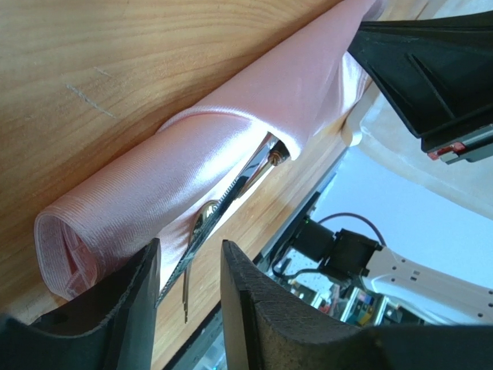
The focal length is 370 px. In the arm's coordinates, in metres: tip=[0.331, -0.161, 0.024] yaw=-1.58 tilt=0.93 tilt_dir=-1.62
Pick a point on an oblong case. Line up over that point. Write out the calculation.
Oblong case: at (181, 177)
Spot straight below the gripper: (177, 241)
Error right in the image ~ -0.003 m
Error up in the image ~ 0.045 m
Image right, in the arm's axes = (cos(yaw), sin(yaw)) = (cos(-1.58), sin(-1.58)) = (-0.009, -1.000)
Image up, in the arm's axes = (-sin(yaw), cos(yaw)) = (1.000, -0.009)
Move = error right * image right + error up * image up = -0.003 * (-0.009, -1.000) + 0.045 * (1.000, -0.009) = (0.045, 0.003) m
Target = tip + move = (0.331, -0.161) + (0.045, 0.003) = (0.376, -0.158) m
Length of the move = sqrt(0.045**2 + 0.003**2) = 0.045 m
Lined up before the move (within 0.02 m)? 0.045 >= 0.02, so no
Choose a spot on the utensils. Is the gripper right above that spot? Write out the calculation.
Utensils: at (224, 203)
Spot straight below the gripper: (177, 241)
Error right in the image ~ 0.028 m
Error up in the image ~ -0.001 m
Image right, in the arm's axes = (cos(yaw), sin(yaw)) = (cos(-1.58), sin(-1.58)) = (-0.009, -1.000)
Image up, in the arm's axes = (-sin(yaw), cos(yaw)) = (1.000, -0.009)
Move = error right * image right + error up * image up = 0.028 * (-0.009, -1.000) + (-0.001) * (1.000, -0.009) = (-0.001, -0.028) m
Target = tip + move = (0.331, -0.161) + (-0.001, -0.028) = (0.330, -0.189) m
Length of the move = sqrt((-0.001)**2 + (-0.028)**2) = 0.028 m
Lined up (within 0.02 m)? 0.028 >= 0.02, so no
